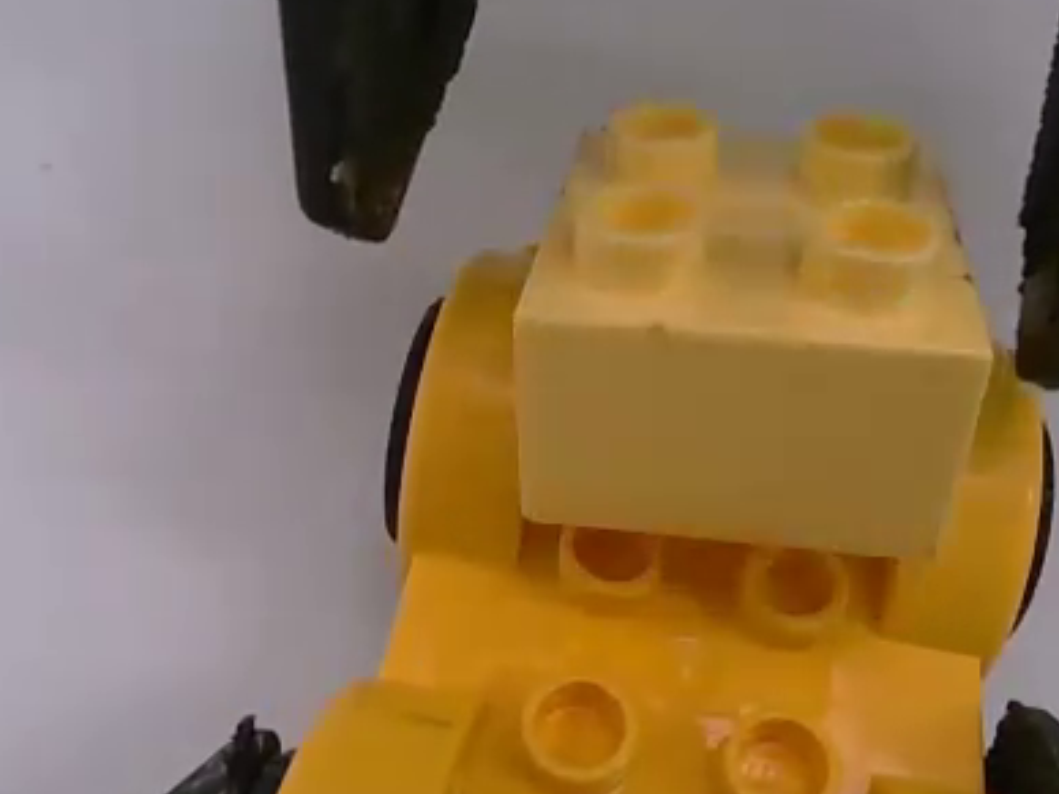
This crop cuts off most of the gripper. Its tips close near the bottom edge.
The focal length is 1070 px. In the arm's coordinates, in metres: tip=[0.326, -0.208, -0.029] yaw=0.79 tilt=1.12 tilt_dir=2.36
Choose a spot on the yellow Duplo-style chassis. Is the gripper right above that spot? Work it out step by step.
Yellow Duplo-style chassis: at (732, 680)
Spot straight below the gripper: (593, 789)
Gap right in the picture ~ 0.012 m
Gap up in the picture ~ 0.006 m
Picture right, in the arm's axes = (cos(yaw), sin(yaw)) = (cos(0.79), sin(0.79)) = (0.704, 0.710)
Picture up, in the arm's axes = (-sin(yaw), cos(yaw)) = (-0.710, 0.704)
Move = gap right * picture right + gap up * picture up = 0.012 * (0.704, 0.710) + 0.006 * (-0.710, 0.704) = (0.004, 0.013) m
Goal = tip + move = (0.326, -0.208) + (0.004, 0.013) = (0.330, -0.195) m
Length of the move = sqrt(0.004**2 + 0.013**2) = 0.014 m
Lined up (within 0.02 m)? 0.014 < 0.02, so yes
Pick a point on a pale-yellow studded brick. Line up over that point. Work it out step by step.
Pale-yellow studded brick: at (749, 410)
Spot straight below the gripper: (593, 789)
Gap right in the picture ~ 0.011 m
Gap up in the picture ~ 0.017 m
Picture right, in the arm's axes = (cos(yaw), sin(yaw)) = (cos(0.79), sin(0.79)) = (0.704, 0.710)
Picture up, in the arm's axes = (-sin(yaw), cos(yaw)) = (-0.710, 0.704)
Move = gap right * picture right + gap up * picture up = 0.011 * (0.704, 0.710) + 0.017 * (-0.710, 0.704) = (-0.004, 0.020) m
Goal = tip + move = (0.326, -0.208) + (-0.004, 0.020) = (0.322, -0.188) m
Length of the move = sqrt((-0.004)**2 + 0.020**2) = 0.02040 m
Lined up before moving (within 0.02 m)? 0.02040 >= 0.02, so no
